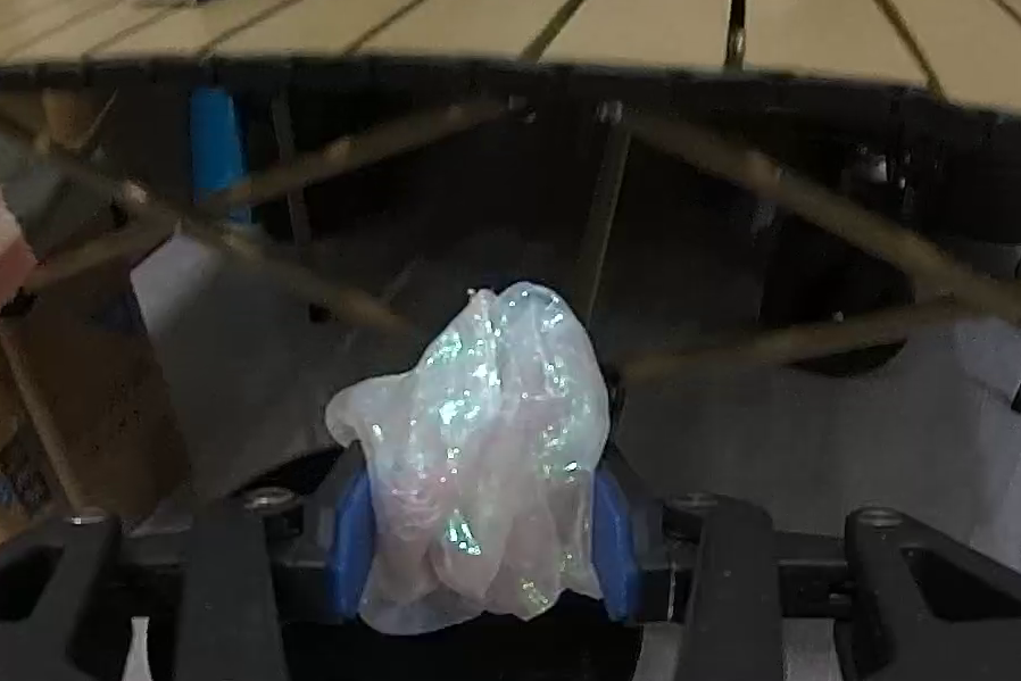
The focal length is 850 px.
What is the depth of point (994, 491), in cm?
69.8
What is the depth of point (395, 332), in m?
0.411
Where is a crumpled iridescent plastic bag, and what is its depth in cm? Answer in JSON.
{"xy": [481, 453], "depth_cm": 12.6}
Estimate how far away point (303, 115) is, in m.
0.917
